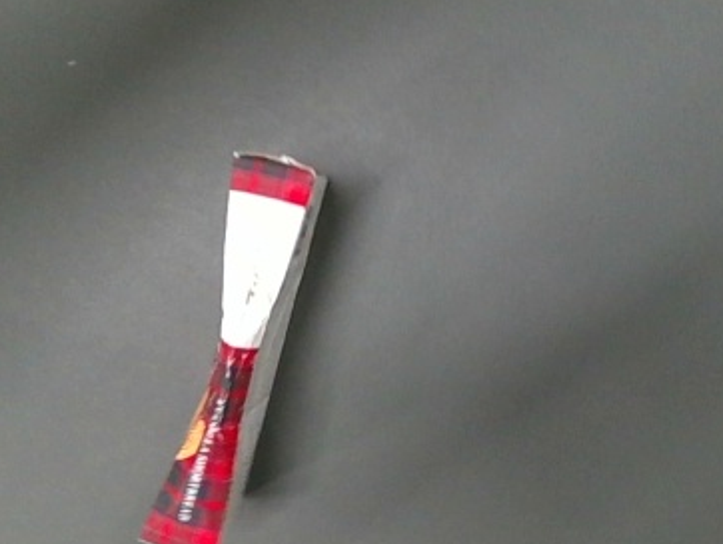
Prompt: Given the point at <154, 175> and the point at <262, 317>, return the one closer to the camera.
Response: the point at <262, 317>

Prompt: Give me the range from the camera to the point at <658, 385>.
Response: 18.7 inches

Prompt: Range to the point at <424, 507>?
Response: 19.2 inches

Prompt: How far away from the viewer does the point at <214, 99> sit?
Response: 19.0 inches

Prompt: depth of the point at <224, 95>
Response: 19.0 inches

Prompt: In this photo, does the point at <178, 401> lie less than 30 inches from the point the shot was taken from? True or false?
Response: true

